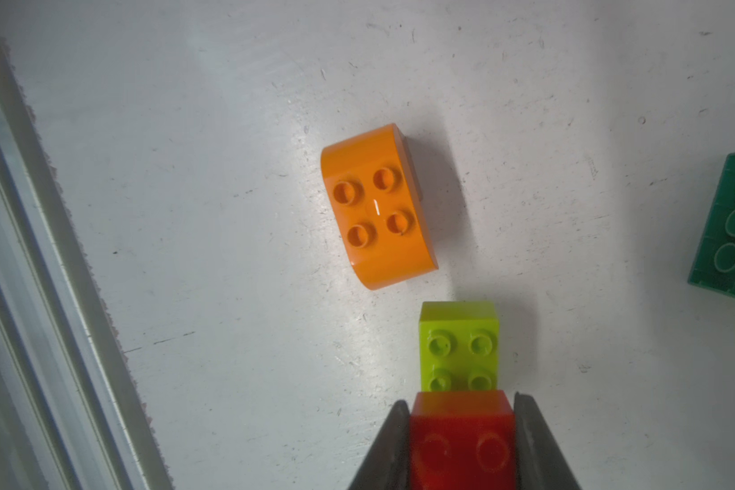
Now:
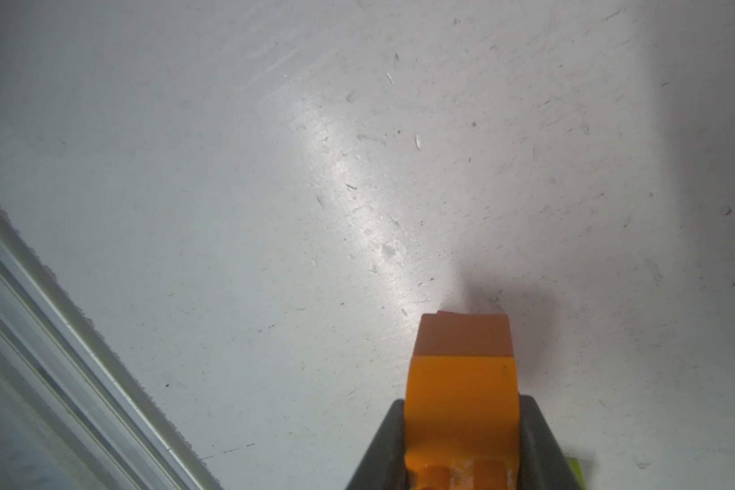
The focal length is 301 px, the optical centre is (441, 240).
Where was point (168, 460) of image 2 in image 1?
[82, 352]
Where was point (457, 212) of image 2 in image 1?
[438, 98]
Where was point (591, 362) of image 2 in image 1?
[540, 250]
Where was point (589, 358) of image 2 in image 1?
[538, 246]
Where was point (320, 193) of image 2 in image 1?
[325, 67]
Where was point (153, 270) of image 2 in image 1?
[144, 120]
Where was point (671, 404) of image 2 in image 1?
[608, 299]
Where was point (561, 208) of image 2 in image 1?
[521, 104]
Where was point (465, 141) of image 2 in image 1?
[451, 40]
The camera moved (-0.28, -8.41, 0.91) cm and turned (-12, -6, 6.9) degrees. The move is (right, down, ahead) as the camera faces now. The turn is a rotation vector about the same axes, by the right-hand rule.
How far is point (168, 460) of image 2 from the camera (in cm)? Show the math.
Same point in image 1: (82, 352)
Lens distortion: small, but non-square pixels can throw off triangulation
Estimated depth: about 18.3 cm
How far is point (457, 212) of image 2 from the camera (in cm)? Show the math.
Same point in image 1: (438, 98)
Lens distortion: small, but non-square pixels can throw off triangulation
Estimated depth: about 12.1 cm
